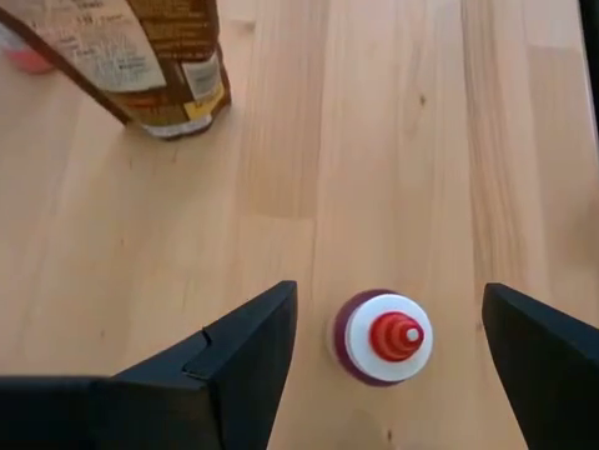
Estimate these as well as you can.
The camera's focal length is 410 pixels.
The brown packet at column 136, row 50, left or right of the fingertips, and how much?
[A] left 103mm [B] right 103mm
A
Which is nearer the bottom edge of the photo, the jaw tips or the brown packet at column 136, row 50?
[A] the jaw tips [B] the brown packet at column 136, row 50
A
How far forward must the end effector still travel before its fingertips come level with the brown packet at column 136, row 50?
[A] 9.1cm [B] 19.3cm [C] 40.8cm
A
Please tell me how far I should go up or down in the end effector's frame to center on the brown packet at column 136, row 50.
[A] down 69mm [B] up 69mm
B
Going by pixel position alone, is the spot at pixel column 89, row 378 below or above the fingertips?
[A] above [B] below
B
